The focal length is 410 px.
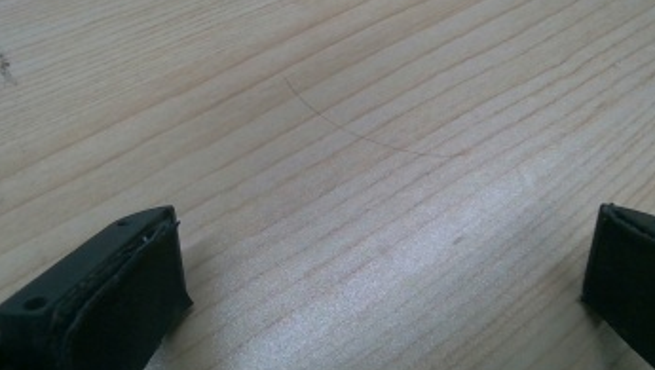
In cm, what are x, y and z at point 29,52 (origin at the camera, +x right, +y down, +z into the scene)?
(-9.6, -4.3, 13.7)

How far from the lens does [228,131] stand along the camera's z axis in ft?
0.40

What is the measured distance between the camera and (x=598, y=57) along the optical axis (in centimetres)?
13.1

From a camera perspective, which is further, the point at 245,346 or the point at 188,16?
the point at 188,16

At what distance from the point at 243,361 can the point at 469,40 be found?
11.8 centimetres

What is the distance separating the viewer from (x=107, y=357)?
6.3cm

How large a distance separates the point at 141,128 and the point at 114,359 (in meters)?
0.07

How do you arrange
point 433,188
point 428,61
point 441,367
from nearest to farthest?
1. point 441,367
2. point 433,188
3. point 428,61

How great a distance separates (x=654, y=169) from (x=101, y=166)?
0.508 feet

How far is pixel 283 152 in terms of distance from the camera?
117 mm

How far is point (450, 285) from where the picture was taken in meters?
0.10

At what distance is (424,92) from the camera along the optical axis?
4.97 inches

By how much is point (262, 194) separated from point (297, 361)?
4.3 cm

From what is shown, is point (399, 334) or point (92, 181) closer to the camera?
point (399, 334)

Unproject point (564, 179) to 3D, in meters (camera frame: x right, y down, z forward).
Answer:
(0.066, -0.002, 0.112)

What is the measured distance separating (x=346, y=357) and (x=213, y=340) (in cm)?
3.1

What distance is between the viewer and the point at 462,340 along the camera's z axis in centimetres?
9.3

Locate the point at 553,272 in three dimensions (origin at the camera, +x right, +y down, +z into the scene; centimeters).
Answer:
(5.7, 2.2, 10.0)

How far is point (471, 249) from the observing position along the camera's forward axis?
0.10 m

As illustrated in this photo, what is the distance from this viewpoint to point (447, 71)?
0.13 m

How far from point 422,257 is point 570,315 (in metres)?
0.04

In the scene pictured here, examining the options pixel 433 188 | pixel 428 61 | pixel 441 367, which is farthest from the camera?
pixel 428 61

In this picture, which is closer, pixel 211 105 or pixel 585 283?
pixel 585 283
